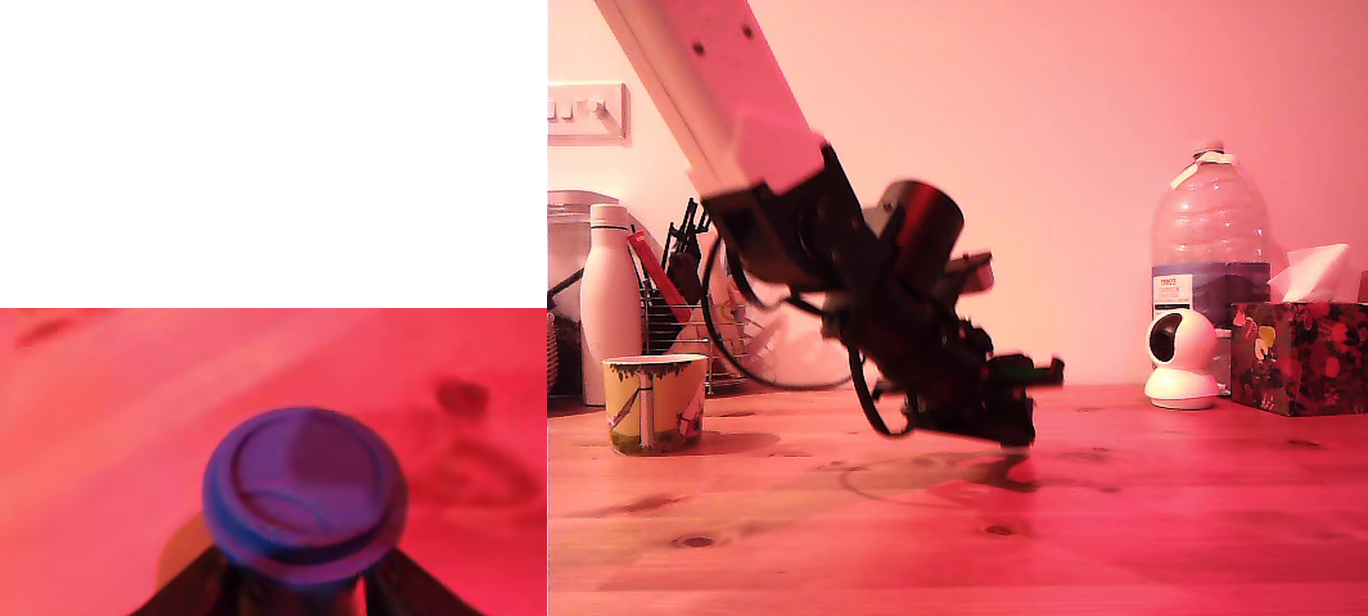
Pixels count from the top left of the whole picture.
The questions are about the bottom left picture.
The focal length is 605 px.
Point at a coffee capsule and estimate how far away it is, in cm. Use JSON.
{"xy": [303, 492], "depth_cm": 9.9}
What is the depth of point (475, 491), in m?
0.158
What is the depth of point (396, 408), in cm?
16.9
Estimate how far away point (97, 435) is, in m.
0.157
